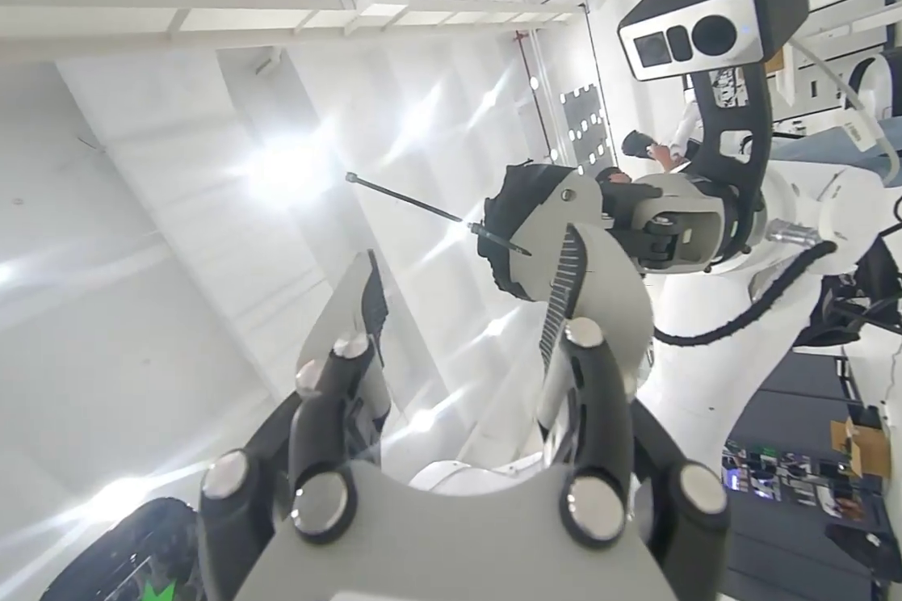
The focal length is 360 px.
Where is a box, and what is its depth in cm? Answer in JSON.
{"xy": [866, 447], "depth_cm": 316.8}
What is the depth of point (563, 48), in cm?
677.8
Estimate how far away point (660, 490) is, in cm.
6.7
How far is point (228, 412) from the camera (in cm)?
417.8
